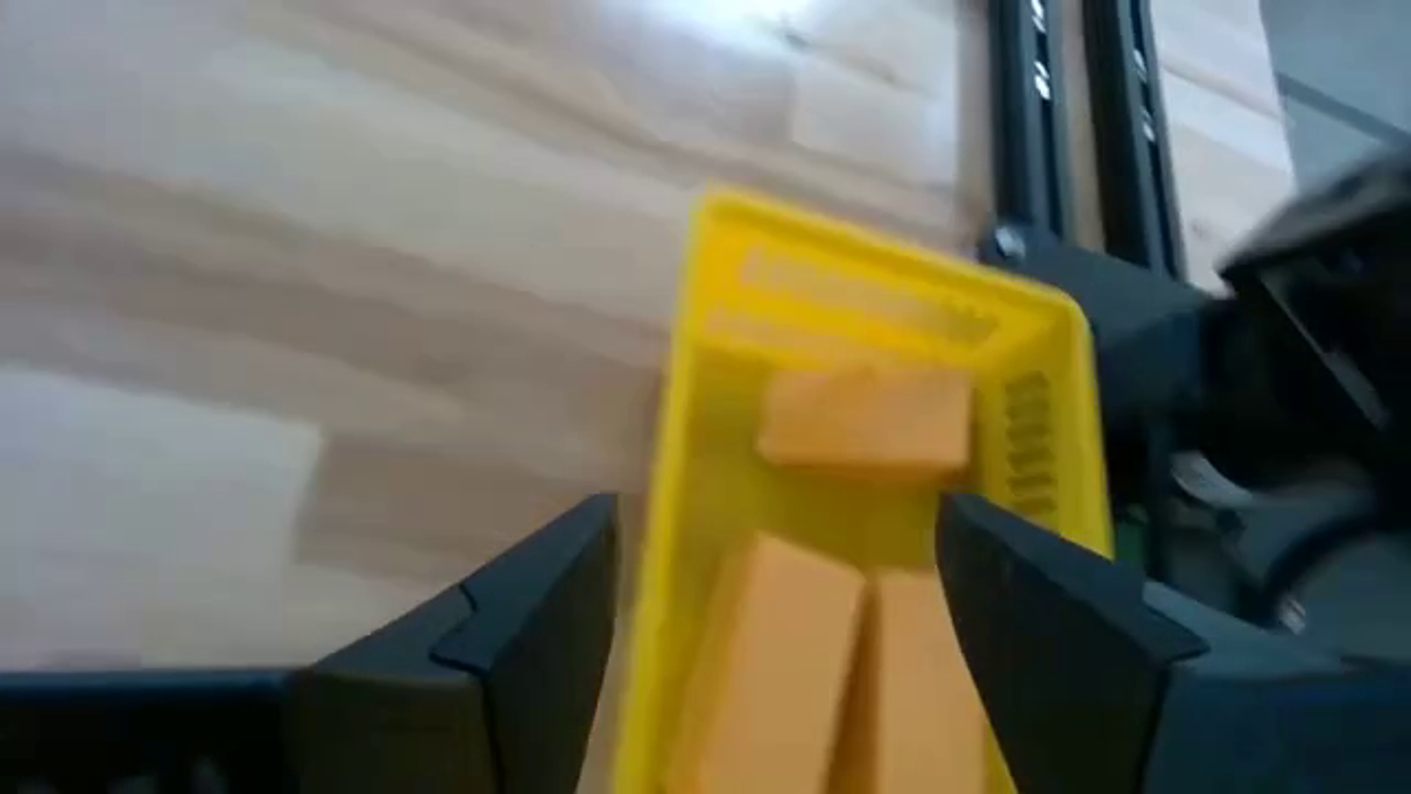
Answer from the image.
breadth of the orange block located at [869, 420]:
33 mm
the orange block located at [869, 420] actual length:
58 mm
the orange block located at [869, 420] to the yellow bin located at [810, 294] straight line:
40 mm
